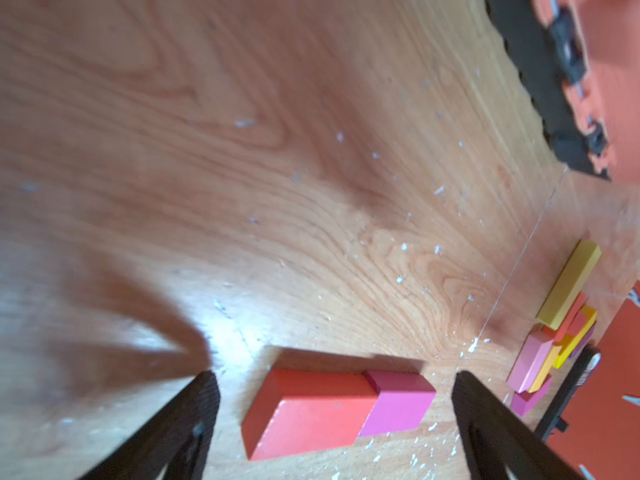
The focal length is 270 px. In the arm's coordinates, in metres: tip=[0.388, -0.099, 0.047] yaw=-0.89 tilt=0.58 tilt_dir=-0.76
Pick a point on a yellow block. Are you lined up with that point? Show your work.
Yellow block: at (587, 254)
Going straight down, the gripper lands at: (299, 334)
Offset right in the picture ≈ 0.301 m
Offset up in the picture ≈ -0.039 m, after correcting for the viewing angle (in raw pixels, the point is above the landing spot)
Picture right, in the arm's axes = (cos(yaw), sin(yaw)) = (cos(-0.89), sin(-0.89)) = (0.629, -0.777)
Picture up, in the arm's axes = (-sin(yaw), cos(yaw)) = (0.777, 0.629)
Move = offset right × picture right + offset up × picture up = 0.301 × (0.629, -0.777) + (-0.039) × (0.777, 0.629) = (0.159, -0.258) m
Target = tip + move = (0.388, -0.099) + (0.159, -0.258) = (0.547, -0.357) m
Length of the move = √(0.159² + (-0.258)²) = 0.303 m
Lined up (within 0.02 m)? 0.303 ≥ 0.02, so no
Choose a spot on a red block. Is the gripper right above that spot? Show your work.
Red block: at (309, 411)
Going straight down, the gripper lands at: (299, 334)
Offset right in the picture ≈ -0.003 m
Offset up in the picture ≈ -0.027 m
Picture right, in the arm's axes = (cos(yaw), sin(yaw)) = (cos(-0.89), sin(-0.89)) = (0.629, -0.777)
Picture up, in the arm's axes = (-sin(yaw), cos(yaw)) = (0.777, 0.629)
Move = offset right × picture right + offset up × picture up = -0.003 × (0.629, -0.777) + (-0.027) × (0.777, 0.629) = (-0.023, -0.015) m
Target = tip + move = (0.388, -0.099) + (-0.023, -0.015) = (0.365, -0.114) m
Length of the move = √((-0.023)² + (-0.015)²) = 0.027 m
Lined up (within 0.02 m)? 0.027 ≥ 0.02, so no
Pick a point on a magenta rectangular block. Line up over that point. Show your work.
Magenta rectangular block: at (536, 347)
Going straight down, the gripper lands at: (299, 334)
Offset right in the picture ≈ 0.254 m
Offset up in the picture ≈ -0.127 m
Picture right, in the arm's axes = (cos(yaw), sin(yaw)) = (cos(-0.89), sin(-0.89)) = (0.629, -0.777)
Picture up, in the arm's axes = (-sin(yaw), cos(yaw)) = (0.777, 0.629)
Move = offset right × picture right + offset up × picture up = 0.254 × (0.629, -0.777) + (-0.127) × (0.777, 0.629) = (0.061, -0.277) m
Target = tip + move = (0.388, -0.099) + (0.061, -0.277) = (0.449, -0.376) m
Length of the move = √(0.061² + (-0.277)²) = 0.284 m
Lined up before moving (within 0.02 m)? 0.284 ≥ 0.02, so no
